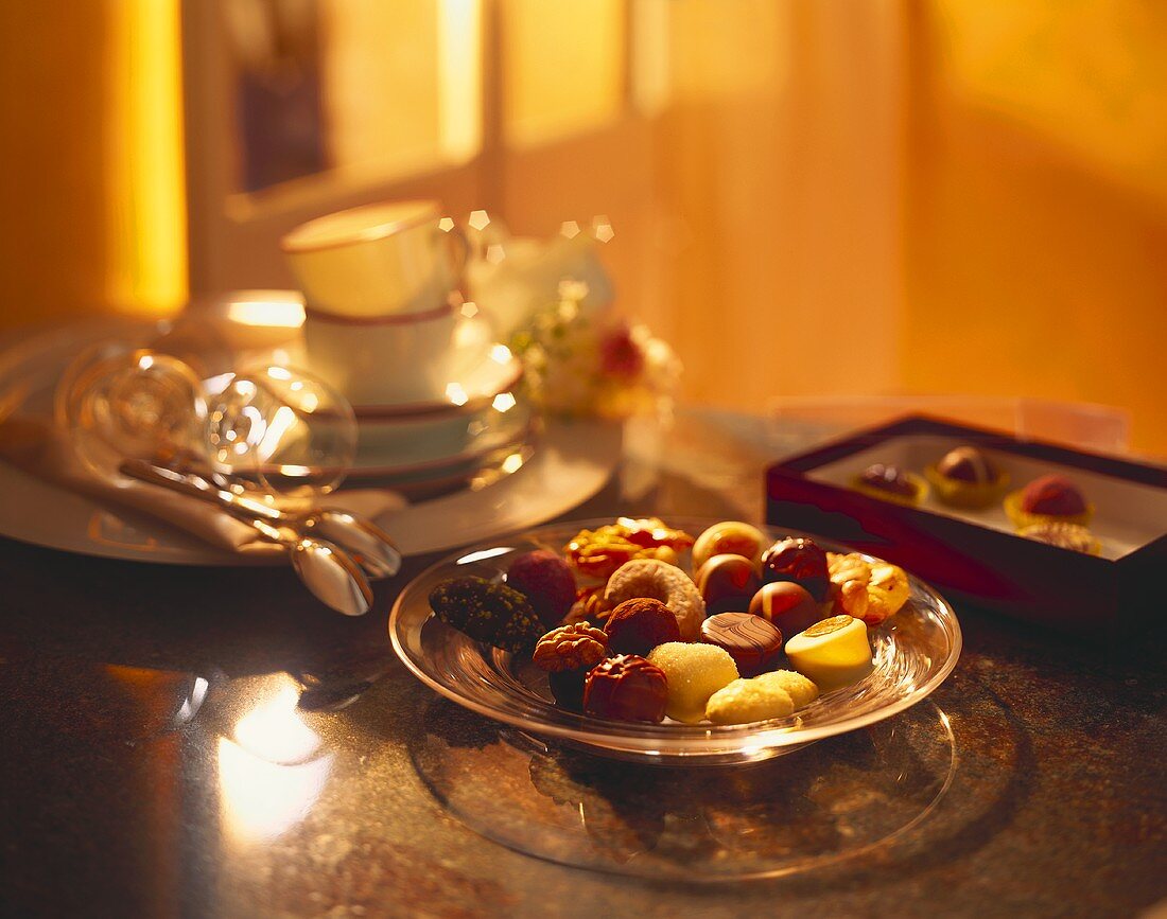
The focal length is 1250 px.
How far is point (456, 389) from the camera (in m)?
1.024
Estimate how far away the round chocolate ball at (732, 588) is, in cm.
75.0
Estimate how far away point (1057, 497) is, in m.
0.893
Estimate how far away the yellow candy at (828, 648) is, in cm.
66.4
